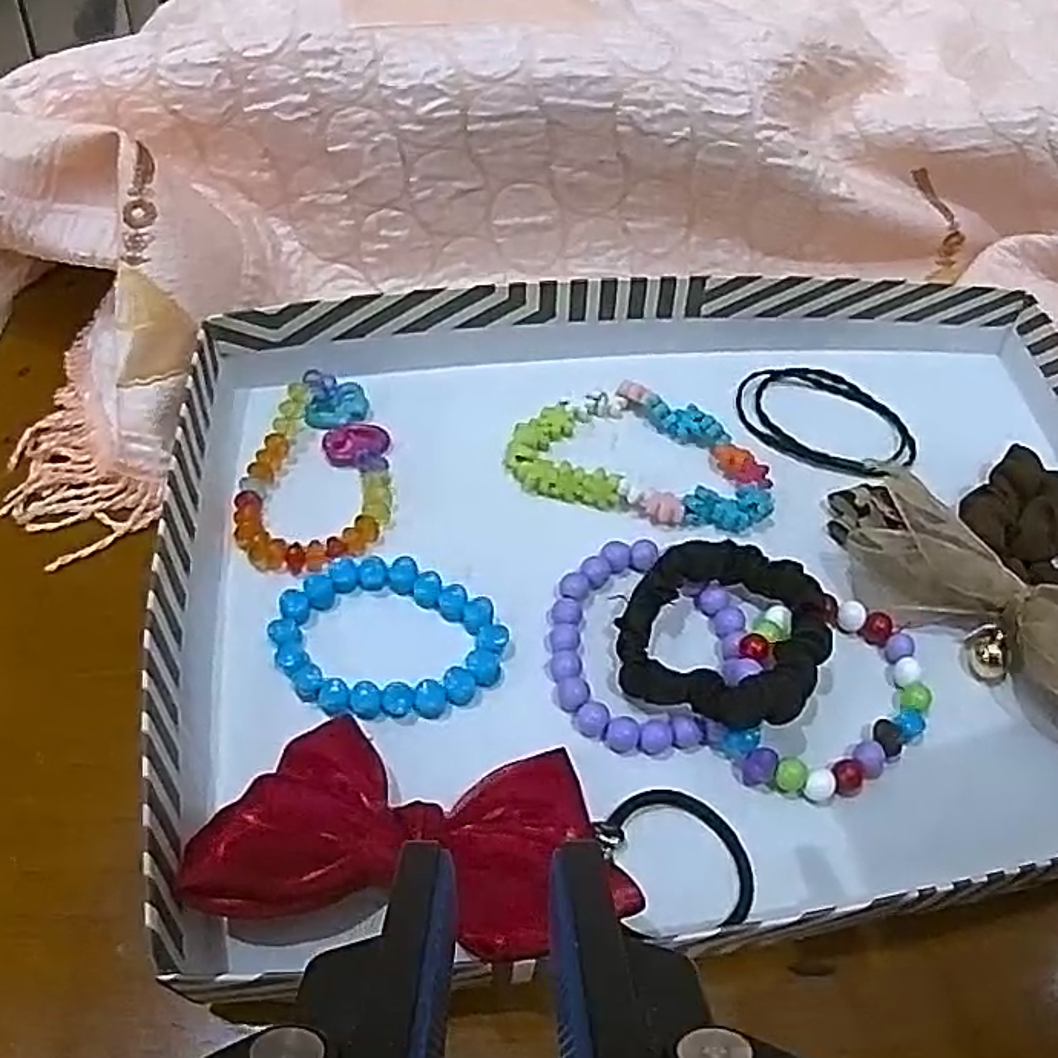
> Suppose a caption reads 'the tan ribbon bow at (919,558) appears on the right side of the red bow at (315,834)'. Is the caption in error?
no
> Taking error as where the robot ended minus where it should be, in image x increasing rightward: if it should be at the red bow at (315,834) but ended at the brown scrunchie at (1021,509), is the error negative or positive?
positive
